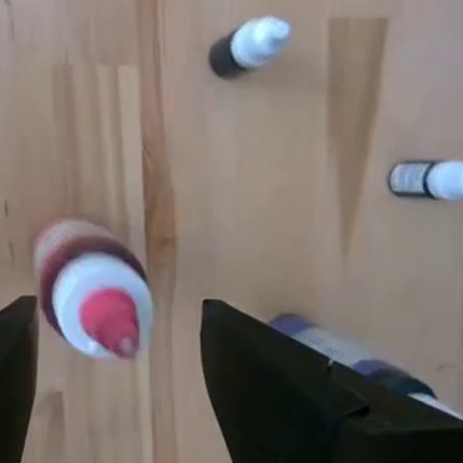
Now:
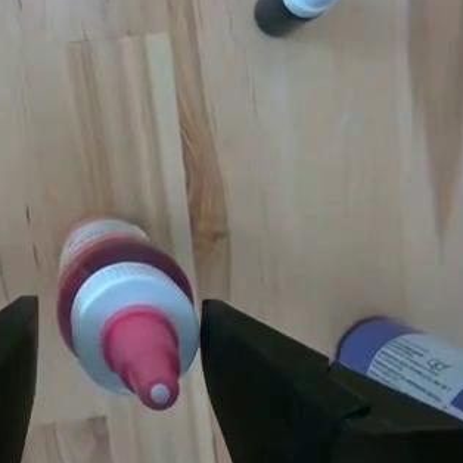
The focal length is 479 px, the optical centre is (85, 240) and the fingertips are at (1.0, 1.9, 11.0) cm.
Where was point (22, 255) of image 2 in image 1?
out of view
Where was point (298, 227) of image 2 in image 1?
[231, 237]
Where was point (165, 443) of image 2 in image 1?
[111, 411]
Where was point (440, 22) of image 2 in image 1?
[351, 82]
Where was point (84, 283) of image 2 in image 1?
[61, 272]
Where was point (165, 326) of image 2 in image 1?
[135, 303]
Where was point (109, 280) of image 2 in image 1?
[83, 270]
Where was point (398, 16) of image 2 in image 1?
[321, 76]
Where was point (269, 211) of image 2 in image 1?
[210, 222]
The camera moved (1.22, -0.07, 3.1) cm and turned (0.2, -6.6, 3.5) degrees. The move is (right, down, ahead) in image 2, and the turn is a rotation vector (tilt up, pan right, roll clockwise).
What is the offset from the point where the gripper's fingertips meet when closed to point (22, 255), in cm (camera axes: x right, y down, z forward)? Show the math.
Match in image 1: out of view, so can't triangulate
Estimated depth ≈ 19.7 cm
Right of the camera = (x − centre x) × depth / focal length = (22 − 85) × 19.7 / 479 = -2.6 cm
Down from the camera = (y − centre y) × depth / focal length = (255 − 240) × 19.7 / 479 = 0.6 cm
Offset = (right, down, depth) − fingertips = (-2.6, 0.6, 19.7) − (1.0, 1.9, 11.0) = (-3.6, -1.3, 8.7) cm
Between the fingers? no
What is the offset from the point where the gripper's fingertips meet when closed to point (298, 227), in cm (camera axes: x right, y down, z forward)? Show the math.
Match in image 1: (231, 237)
Lens distortion: small
Corrected for the turn = (231, 237) rotated by (-0.2, 6.6, -3.5) degrees = (293, 228)
Parallax in x = 293 − 298 = -5 px, too small to triangulate
Estimated depth ≈ 20.1 cm
Right of the camera = (x − centre x) × depth / focal length = (298 − 85) × 20.1 / 479 = 8.9 cm
Down from the camera = (y − centre y) × depth / focal length = (227 − 240) × 20.1 / 479 = -0.5 cm
Offset = (right, down, depth) − fingertips = (8.9, -0.5, 20.1) − (1.0, 1.9, 11.0) = (7.9, -2.4, 9.1) cm
Between the fingers? no
